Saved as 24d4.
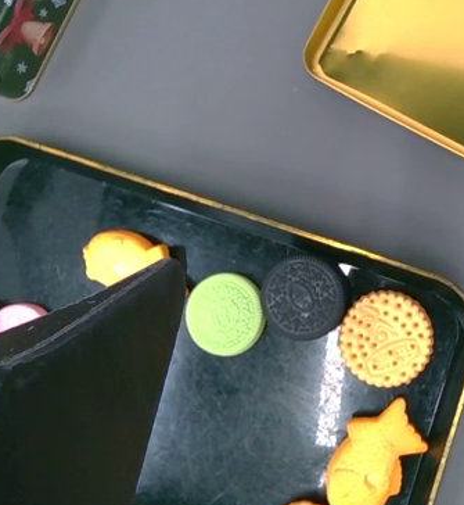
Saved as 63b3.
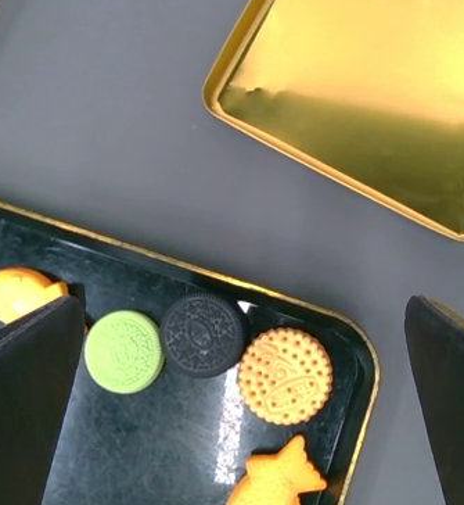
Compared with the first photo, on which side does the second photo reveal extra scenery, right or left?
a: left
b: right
b: right
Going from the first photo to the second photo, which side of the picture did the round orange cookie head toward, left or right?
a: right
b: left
b: left
